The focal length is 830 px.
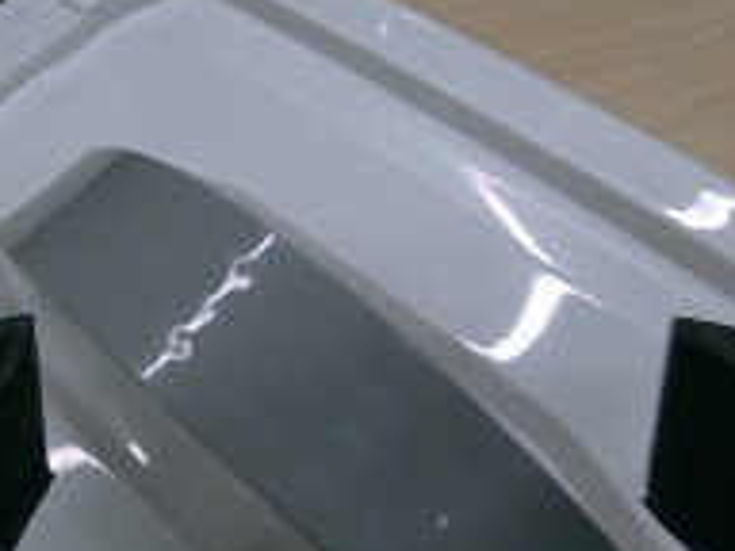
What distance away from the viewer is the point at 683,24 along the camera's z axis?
386 millimetres

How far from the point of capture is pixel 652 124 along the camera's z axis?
1.152 feet

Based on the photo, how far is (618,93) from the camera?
361 millimetres

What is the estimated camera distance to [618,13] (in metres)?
0.389

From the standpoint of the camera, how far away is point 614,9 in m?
0.391

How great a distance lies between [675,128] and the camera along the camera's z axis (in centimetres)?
35.0

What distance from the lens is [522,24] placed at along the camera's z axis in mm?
385
